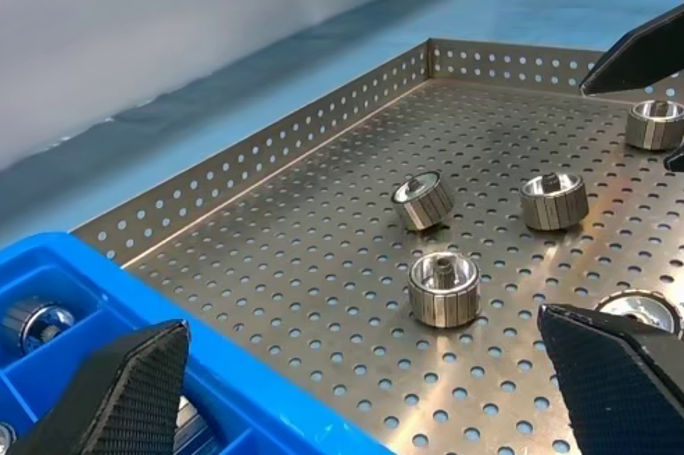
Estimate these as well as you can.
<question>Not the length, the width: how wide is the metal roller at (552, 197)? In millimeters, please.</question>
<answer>I'd put it at 37 millimeters.</answer>
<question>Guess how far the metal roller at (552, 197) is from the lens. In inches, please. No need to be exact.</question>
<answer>Its depth is about 12 inches.</answer>
